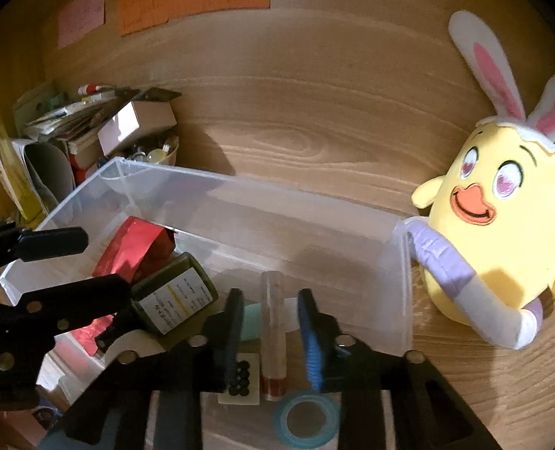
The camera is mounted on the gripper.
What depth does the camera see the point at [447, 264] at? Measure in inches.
roughly 4.7 inches

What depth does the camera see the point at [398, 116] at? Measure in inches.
roughly 7.7 inches

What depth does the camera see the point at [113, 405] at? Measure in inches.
roughly 1.6 inches

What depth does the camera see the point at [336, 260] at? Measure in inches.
roughly 7.2 inches

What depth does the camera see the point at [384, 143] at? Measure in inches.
roughly 8.7 inches

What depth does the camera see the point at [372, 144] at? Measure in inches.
roughly 8.9 inches

